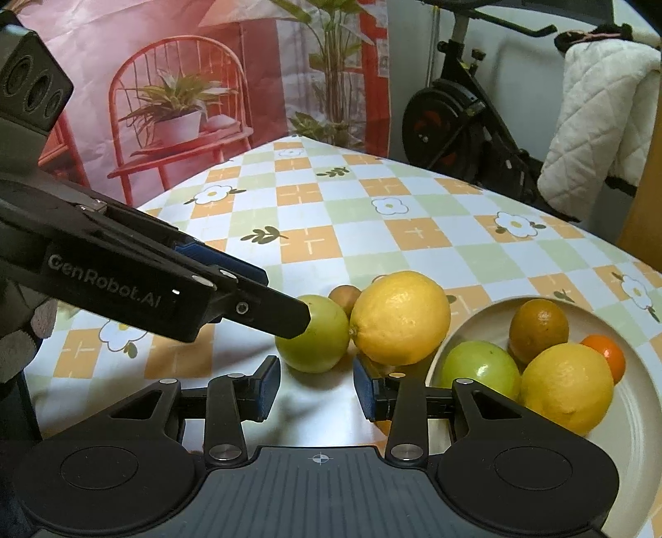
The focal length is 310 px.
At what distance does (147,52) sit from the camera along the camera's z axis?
54.3 cm

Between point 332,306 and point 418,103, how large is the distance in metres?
1.272

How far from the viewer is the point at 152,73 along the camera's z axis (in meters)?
0.591

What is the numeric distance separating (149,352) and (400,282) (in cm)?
18.7

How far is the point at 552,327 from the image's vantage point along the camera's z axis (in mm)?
146

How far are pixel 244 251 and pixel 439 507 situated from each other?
0.277 meters

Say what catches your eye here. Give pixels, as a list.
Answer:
- plate [637,397]

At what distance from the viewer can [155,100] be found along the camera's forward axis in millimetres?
647

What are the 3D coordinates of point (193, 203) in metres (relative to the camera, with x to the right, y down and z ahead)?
(-0.167, -0.113, 0.377)

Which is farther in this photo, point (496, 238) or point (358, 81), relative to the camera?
point (358, 81)

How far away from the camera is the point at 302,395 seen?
0.181m

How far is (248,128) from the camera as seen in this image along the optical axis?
82.6 centimetres

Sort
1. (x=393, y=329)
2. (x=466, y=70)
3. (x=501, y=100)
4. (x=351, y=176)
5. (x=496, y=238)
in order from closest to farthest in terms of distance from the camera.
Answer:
(x=393, y=329)
(x=496, y=238)
(x=351, y=176)
(x=466, y=70)
(x=501, y=100)

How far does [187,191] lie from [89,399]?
0.329m

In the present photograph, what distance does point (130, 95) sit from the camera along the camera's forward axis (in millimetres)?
600

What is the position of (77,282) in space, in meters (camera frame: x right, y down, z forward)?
(-0.061, -0.002, 0.061)

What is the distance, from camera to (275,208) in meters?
0.345

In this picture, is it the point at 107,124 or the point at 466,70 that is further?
the point at 466,70
